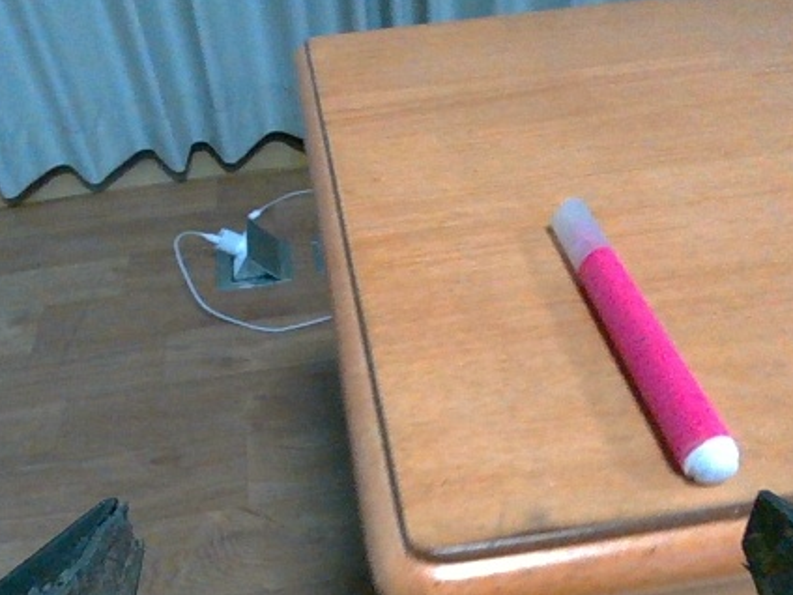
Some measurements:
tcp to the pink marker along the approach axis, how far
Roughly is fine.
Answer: Around 136 millimetres to go.
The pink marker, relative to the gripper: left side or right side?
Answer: It's right for the pink marker.
